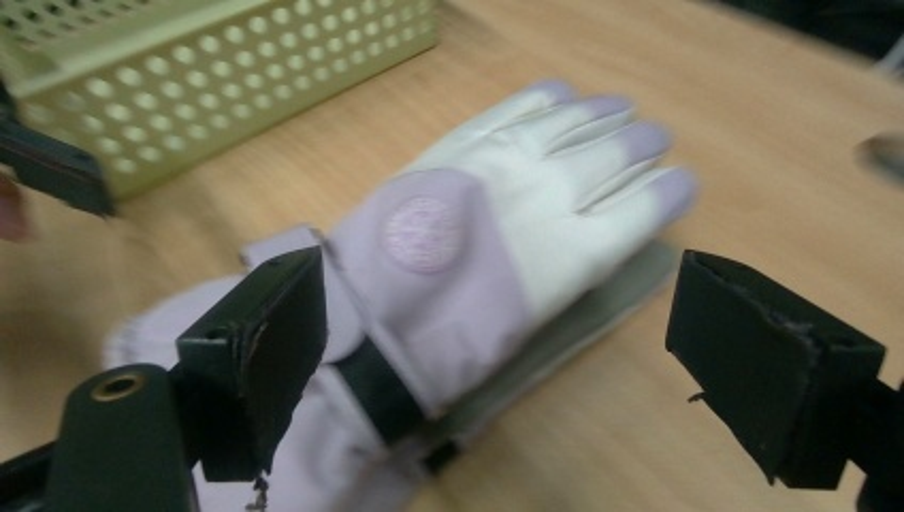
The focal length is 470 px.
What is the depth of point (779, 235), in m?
0.255
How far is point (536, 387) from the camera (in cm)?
21.0
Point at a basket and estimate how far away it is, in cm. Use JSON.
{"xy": [148, 80], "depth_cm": 24.7}
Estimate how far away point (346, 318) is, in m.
0.147
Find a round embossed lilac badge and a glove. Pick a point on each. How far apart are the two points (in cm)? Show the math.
Round embossed lilac badge: at (423, 229), depth ≈ 16.7 cm
Glove: at (523, 208), depth ≈ 18.0 cm
Offset in the image plane ≈ 3.9 cm
Depth offset = 18.0 − 16.7 = 1.3 cm
Total distance = √(offset in the image plane² + depth offset²) = √(3.9² + 1.3²) = 4.1 cm
